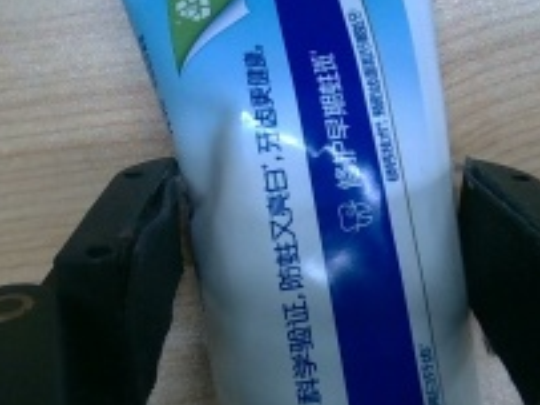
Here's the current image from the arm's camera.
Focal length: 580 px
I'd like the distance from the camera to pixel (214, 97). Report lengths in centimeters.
9.2 cm
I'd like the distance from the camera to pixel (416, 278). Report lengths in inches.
3.4 in
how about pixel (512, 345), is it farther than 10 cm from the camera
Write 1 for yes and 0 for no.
0
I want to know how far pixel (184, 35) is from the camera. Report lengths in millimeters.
96 mm
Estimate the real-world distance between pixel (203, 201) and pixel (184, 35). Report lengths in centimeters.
3.0 cm
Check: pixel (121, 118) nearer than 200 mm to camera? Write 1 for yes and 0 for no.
1
